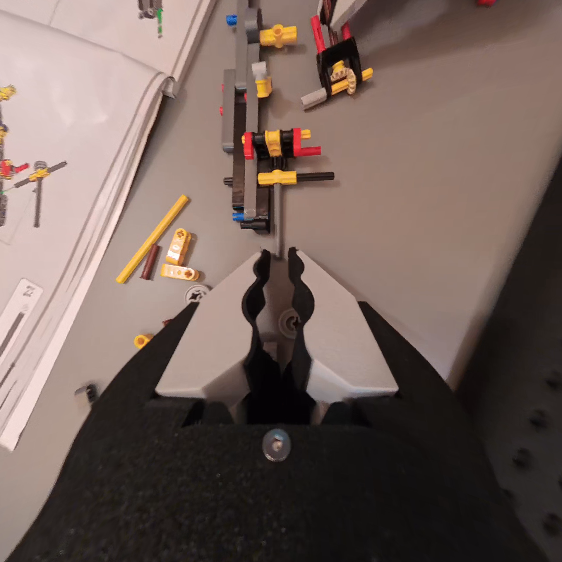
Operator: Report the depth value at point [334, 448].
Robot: around 4.9 centimeters
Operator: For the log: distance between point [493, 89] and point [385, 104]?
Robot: around 6.9 centimeters
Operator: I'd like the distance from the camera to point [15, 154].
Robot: around 16.0 centimeters
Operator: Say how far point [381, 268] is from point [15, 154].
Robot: around 25.6 centimeters
